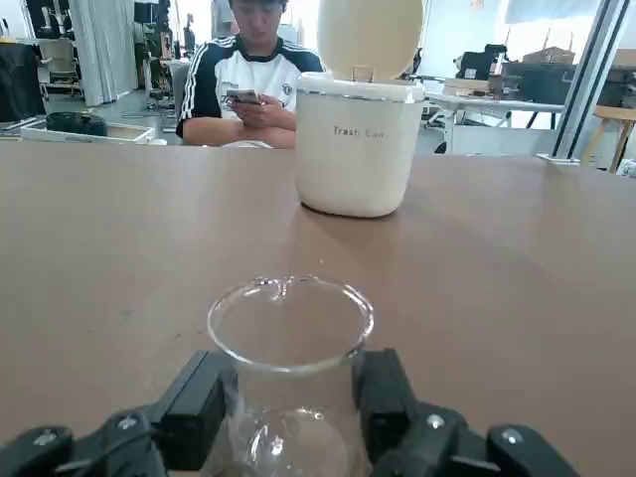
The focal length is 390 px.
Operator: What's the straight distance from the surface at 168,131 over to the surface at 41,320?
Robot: roughly 4.90 meters
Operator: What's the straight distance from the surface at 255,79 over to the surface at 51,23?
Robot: roughly 5.66 meters
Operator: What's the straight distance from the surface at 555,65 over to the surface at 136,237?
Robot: roughly 2.73 meters
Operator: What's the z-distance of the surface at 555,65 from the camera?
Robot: roughly 2.30 meters
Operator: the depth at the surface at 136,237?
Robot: roughly 0.34 meters
